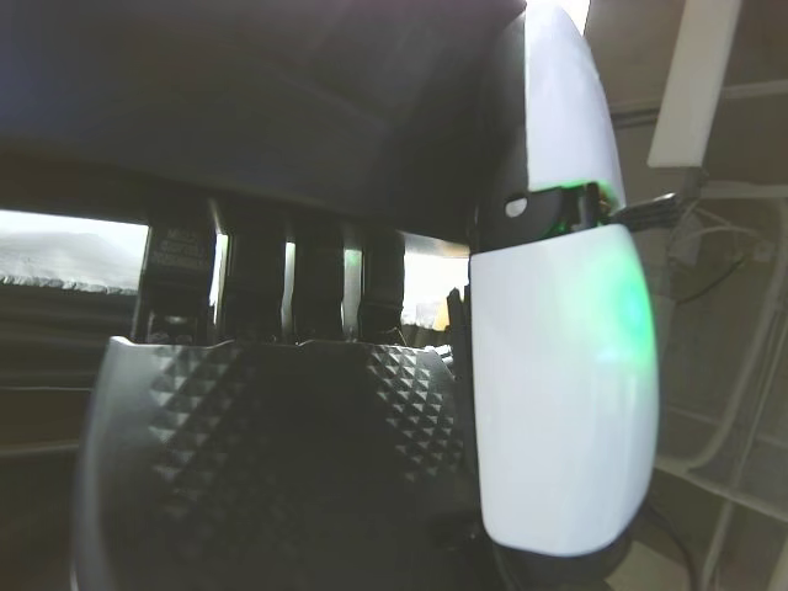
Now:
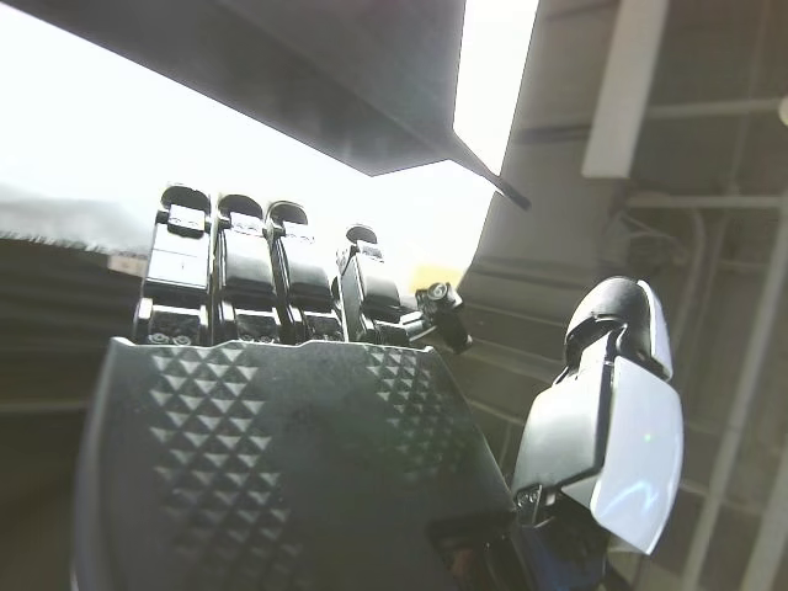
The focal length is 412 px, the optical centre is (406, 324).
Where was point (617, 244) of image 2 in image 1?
[688, 240]
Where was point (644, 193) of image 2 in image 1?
[720, 183]
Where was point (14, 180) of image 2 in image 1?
out of view
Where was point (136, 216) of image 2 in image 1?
[119, 246]
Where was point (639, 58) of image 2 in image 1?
[715, 31]
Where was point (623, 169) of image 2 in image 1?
[696, 156]
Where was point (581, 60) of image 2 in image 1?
[646, 38]
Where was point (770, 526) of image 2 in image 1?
out of view
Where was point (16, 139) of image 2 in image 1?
out of view
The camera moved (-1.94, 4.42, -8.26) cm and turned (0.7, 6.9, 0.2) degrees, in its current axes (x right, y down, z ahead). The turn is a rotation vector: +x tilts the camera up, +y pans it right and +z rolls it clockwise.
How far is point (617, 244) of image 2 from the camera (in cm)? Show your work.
Match in image 1: (688, 240)
Lens distortion: small
Corrected for the turn = (688, 240) rotated by (-0.7, -6.9, -0.2) degrees = (620, 250)
Shift in y = 250 - 244 = 6 px, too small to triangulate
Depth ≈ 199.8 cm
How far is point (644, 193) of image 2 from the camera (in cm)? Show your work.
Match in image 1: (720, 183)
Lens distortion: too large to triangulate
Depth ≈ 199.3 cm
